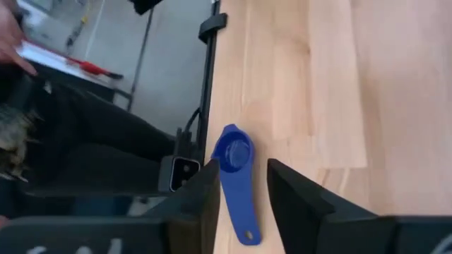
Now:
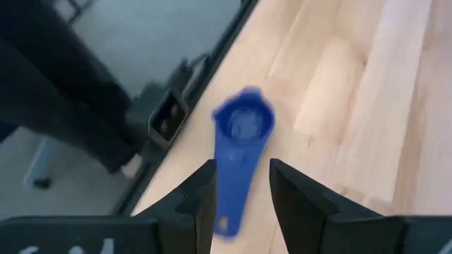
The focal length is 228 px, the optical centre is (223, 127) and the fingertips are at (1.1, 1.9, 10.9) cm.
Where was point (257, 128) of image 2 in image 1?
[245, 154]
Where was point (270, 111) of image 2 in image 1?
[247, 138]
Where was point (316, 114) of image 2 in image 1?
[285, 118]
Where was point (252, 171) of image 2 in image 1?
[251, 186]
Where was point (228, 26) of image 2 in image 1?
[204, 78]
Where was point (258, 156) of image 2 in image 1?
[251, 174]
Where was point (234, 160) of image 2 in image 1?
[235, 184]
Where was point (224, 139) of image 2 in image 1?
[224, 172]
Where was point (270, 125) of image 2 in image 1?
[250, 148]
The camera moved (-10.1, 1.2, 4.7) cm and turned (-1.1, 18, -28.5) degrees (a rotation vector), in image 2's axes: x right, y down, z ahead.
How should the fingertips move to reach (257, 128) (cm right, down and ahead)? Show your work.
In image 1: (245, 154)
Lens distortion: small
Corrected for the turn = (245, 154) rotated by (1.1, -18, 28.5) degrees = (160, 140)
Disparity in x = 160 - 257 = -97 px
Pixels from centre = 160 - 223 = -63 px
Depth = (focal length * move right - pixels from centre * move ahead) / disparity = (228 * (-10.1) - (-63) * 4.7) / (-97) = (-2302.8 - (-296.1)) / (-97) = -2006.7 / (-97) = 20.7 cm
Right of the camera = (x - centre x) * depth / focal length = (257 - 223) * 20.7 / 228 = 3.1 cm
Down from the camera = (y - centre y) * depth / focal length = (128 - 127) * 20.7 / 228 = 0.1 cm
Offset = (right, down, depth) - fingertips = (3.1, 0.1, 20.7) - (1.1, 1.9, 10.9) = (2.0, -1.8, 9.8) cm
Is that point where the fingertips would close? no
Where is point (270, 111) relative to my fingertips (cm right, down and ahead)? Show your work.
In image 1: (247, 138)
Lens distortion: small
Corrected for the turn = (247, 138) rotated by (1.1, -18, 28.5) degrees = (170, 126)
Disparity in x = 170 - 270 = -100 px
Pixels from centre = 170 - 223 = -53 px
Depth = (focal length * move right - pixels from centre * move ahead) / disparity = (228 * (-10.1) - (-53) * 4.7) / (-100) = (-2302.8 - (-249.1)) / (-100) = -2053.7 / (-100) = 20.5 cm
Right of the camera = (x - centre x) * depth / focal length = (270 - 223) * 20.5 / 228 = 4.2 cm
Down from the camera = (y - centre y) * depth / focal length = (111 - 127) * 20.5 / 228 = -1.4 cm
Offset = (right, down, depth) - fingertips = (4.2, -1.4, 20.5) - (1.1, 1.9, 10.9) = (3.1, -3.3, 9.6) cm
Is that point where the fingertips would close? no
